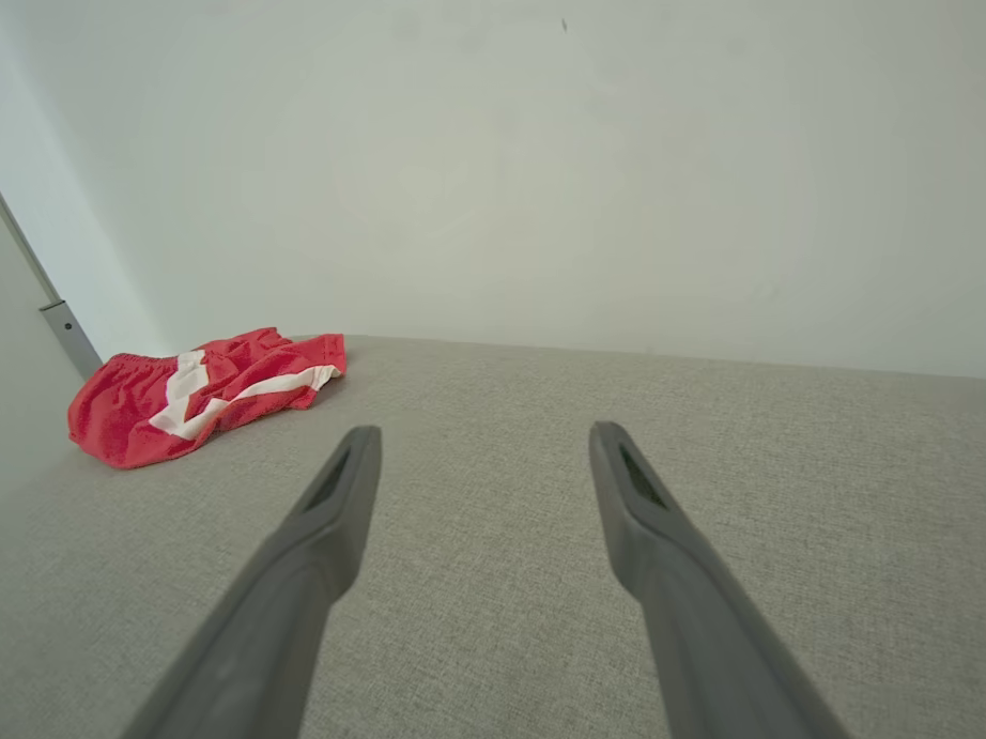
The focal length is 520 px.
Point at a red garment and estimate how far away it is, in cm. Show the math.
Position in the image: (150, 404)
Endpoints: (69, 421), (345, 371)
Size in the image = √((345 − 69)² + (421 − 371)²) = 280 px
Real size ≈ 23.2 cm
Depth = focal length × real size ÷ size in the image = 520 × 23.2 ÷ 280 = 43.1 cm
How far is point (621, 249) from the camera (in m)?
0.53
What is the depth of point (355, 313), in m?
0.76
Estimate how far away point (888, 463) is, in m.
0.25
